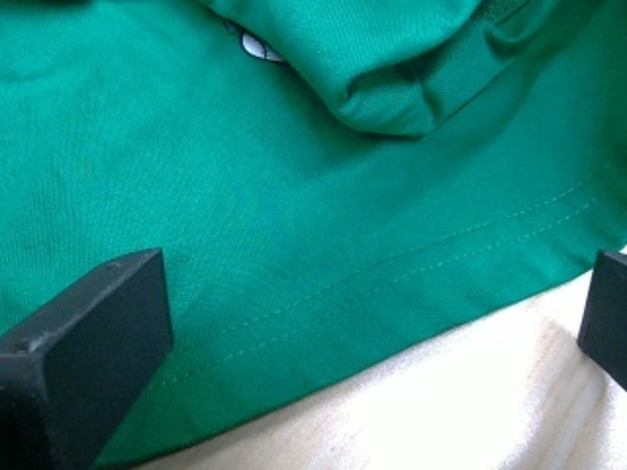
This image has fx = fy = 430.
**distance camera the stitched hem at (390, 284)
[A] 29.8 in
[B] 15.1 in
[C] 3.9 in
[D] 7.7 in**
C

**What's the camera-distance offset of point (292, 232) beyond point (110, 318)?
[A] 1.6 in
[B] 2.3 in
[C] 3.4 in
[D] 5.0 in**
A

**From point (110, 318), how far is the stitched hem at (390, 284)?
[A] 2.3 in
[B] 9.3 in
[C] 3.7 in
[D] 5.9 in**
A

